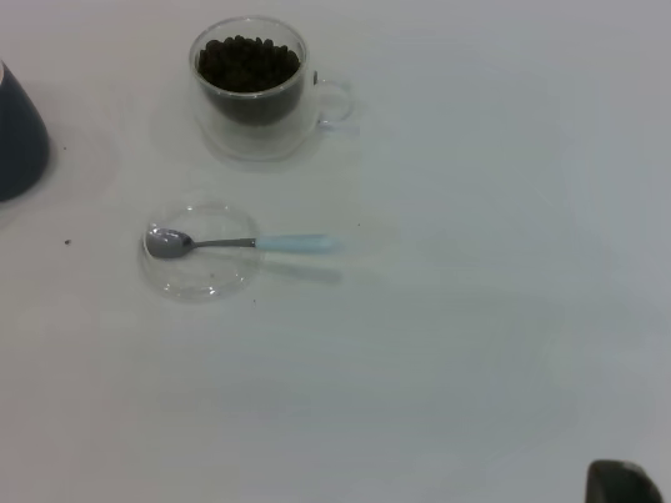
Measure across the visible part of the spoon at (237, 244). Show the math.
Actual span: about 13.7 cm
Edges: (145, 244), (335, 244)
Span in pixels = 335 - 145 = 190 px
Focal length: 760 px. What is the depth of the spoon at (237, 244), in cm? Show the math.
Depth = focal length * actual span / span in pixels = 760 * 13.7 / 190 = 54.8 cm
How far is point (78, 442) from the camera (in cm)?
48.3
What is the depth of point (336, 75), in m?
0.67
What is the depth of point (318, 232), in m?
0.58
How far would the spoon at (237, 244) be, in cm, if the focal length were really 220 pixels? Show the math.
Depth = focal length * actual span / span in pixels = 220 * 13.7 / 190 = 15.9 cm
